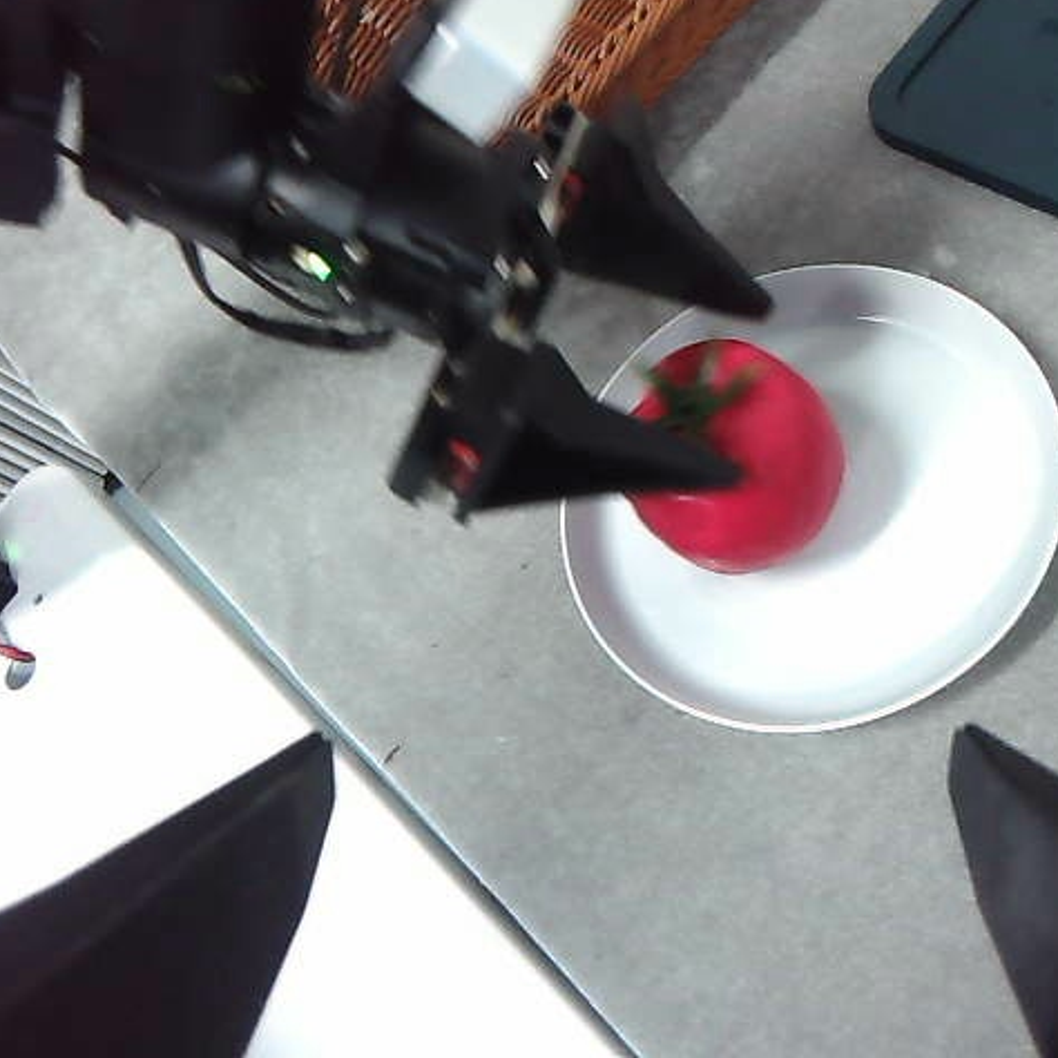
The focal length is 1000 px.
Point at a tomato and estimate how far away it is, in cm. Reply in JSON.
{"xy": [771, 467], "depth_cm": 32.5}
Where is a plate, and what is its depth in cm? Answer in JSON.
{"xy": [940, 545], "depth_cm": 35.3}
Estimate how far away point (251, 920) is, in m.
0.101
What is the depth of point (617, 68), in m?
0.427
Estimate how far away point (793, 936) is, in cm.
32.7
